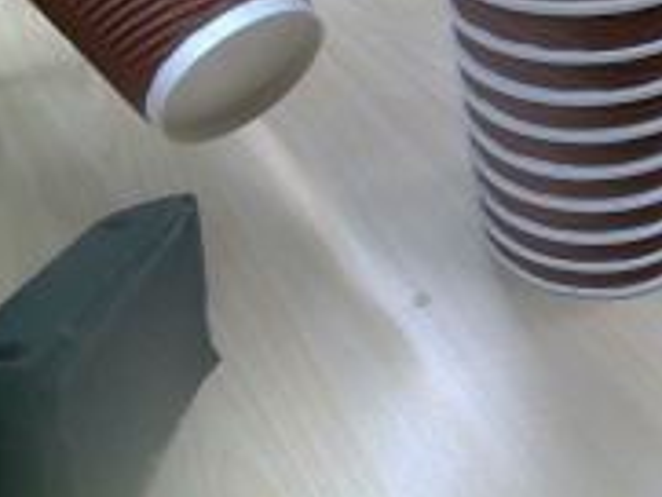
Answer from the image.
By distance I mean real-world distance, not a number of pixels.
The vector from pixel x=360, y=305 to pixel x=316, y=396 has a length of 3.8 cm.
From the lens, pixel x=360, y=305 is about 28.9 cm away.
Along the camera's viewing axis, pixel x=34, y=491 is 7.1 cm out.
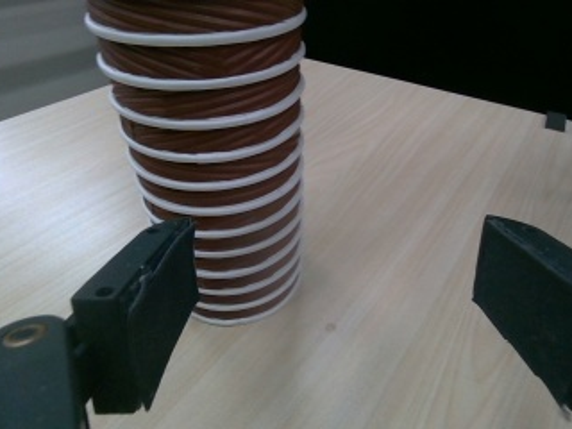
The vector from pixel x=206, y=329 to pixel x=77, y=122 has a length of 32.6 cm.
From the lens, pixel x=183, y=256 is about 8.9 cm away.
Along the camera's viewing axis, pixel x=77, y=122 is 43.6 cm out.
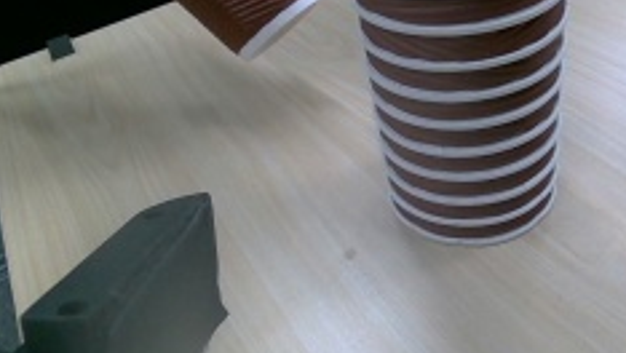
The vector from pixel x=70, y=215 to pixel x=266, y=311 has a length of 15.5 cm.
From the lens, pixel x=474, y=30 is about 20.0 cm away.
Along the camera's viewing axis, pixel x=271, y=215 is 32.0 cm out.
